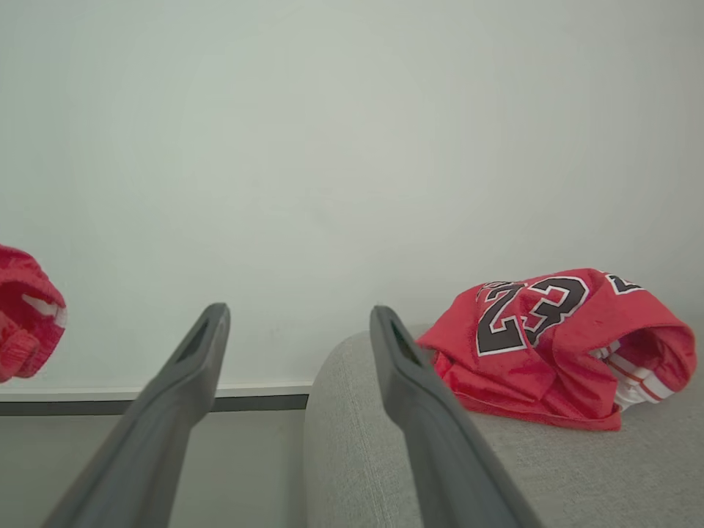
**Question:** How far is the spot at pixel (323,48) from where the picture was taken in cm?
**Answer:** The depth is 56 centimetres.

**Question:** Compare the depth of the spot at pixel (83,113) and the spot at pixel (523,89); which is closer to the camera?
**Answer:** Looks like the spot at pixel (83,113).

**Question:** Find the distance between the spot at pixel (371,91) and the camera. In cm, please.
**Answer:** 59 centimetres or so.

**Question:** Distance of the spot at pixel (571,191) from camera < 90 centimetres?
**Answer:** yes

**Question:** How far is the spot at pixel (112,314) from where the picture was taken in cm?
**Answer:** Around 62 centimetres.

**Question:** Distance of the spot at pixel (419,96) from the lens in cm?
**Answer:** The depth is 61 centimetres.

